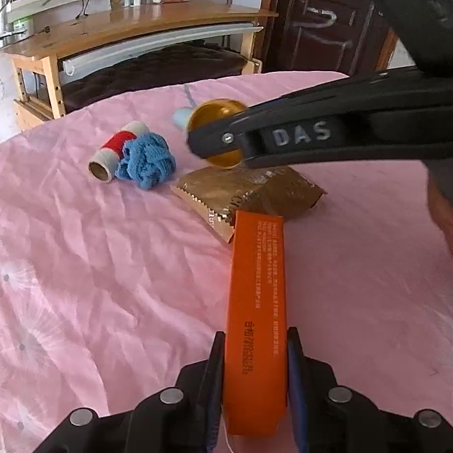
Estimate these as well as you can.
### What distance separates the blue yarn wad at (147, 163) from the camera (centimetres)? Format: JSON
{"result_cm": 17.0}

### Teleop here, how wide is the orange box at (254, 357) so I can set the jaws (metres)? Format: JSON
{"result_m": 0.022}

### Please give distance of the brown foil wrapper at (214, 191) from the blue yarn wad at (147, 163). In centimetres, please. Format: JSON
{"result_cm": 5.1}

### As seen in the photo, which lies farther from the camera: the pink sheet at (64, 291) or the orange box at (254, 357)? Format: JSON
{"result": "pink sheet"}

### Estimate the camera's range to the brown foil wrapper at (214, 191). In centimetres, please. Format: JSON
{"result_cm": 16.4}

